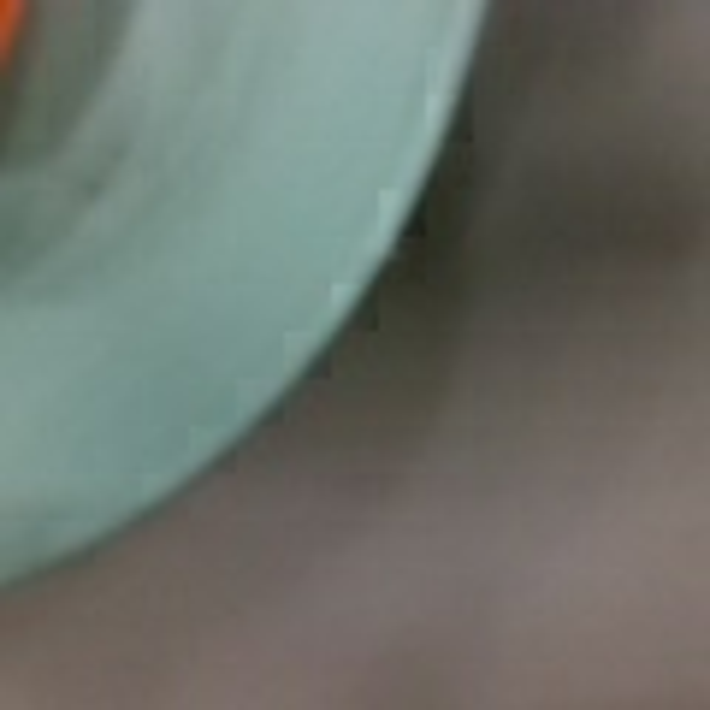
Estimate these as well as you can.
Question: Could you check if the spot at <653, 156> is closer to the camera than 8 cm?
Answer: No.

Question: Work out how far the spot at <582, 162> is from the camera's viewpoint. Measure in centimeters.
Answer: 11.7

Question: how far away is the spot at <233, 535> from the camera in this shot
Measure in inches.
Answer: 5.3

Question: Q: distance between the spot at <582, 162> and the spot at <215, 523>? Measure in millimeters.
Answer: 73

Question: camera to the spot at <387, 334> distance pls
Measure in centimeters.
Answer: 12.5

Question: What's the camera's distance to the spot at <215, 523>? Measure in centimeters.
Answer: 13.4

